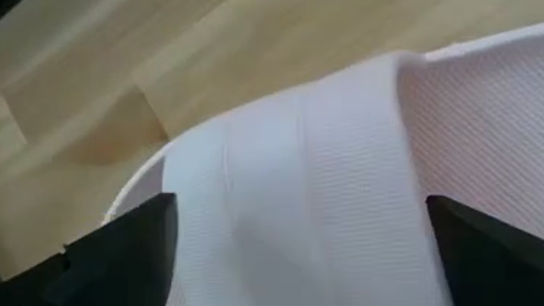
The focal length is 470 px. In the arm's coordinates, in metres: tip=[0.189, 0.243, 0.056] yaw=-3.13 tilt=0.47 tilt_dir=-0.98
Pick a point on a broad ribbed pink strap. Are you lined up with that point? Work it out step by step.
Broad ribbed pink strap: pixel (299, 228)
Spot straight below the gripper: (302, 213)
Offset right in the picture ≈ -0.001 m
Offset up in the picture ≈ -0.004 m
Picture right, in the arm's axes = (cos(yaw), sin(yaw)) = (cos(-3.13), sin(-3.13)) = (-1.000, -0.012)
Picture up, in the arm's axes = (-sin(yaw), cos(yaw)) = (0.012, -1.000)
Move = offset right * picture right + offset up * picture up = -0.001 * (-1.000, -0.012) + (-0.004) * (0.012, -1.000) = (0.001, 0.004) m
New position = tip + move = (0.189, 0.243) + (0.001, 0.004) = (0.190, 0.247) m
Length of the move = sqrt(0.001^2 + 0.004^2) = 0.004 m
Lined up (within 0.02 m)? 0.004 < 0.02, so yes
